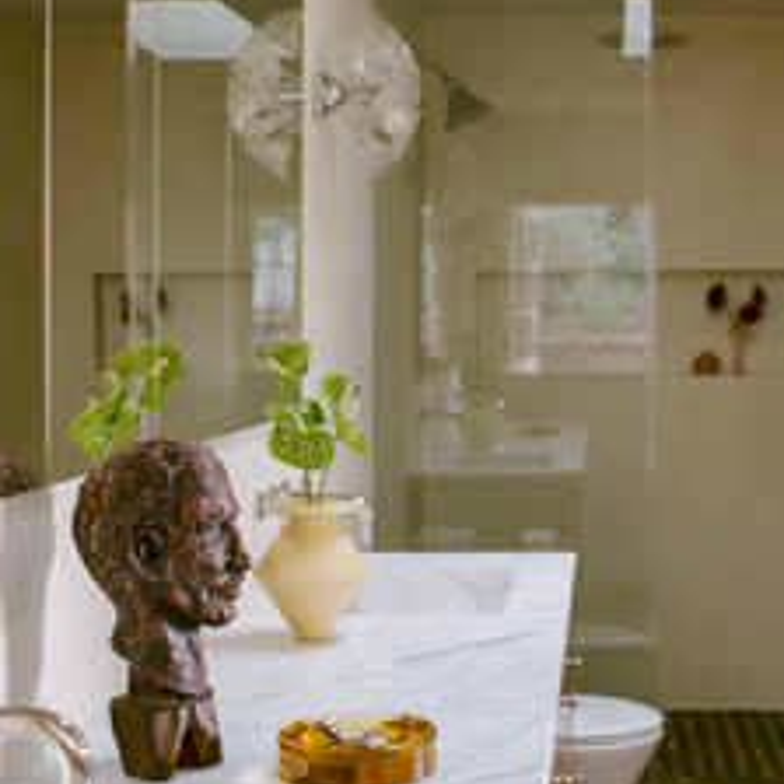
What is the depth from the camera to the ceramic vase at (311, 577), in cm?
191.8
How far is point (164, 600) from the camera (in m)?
1.320
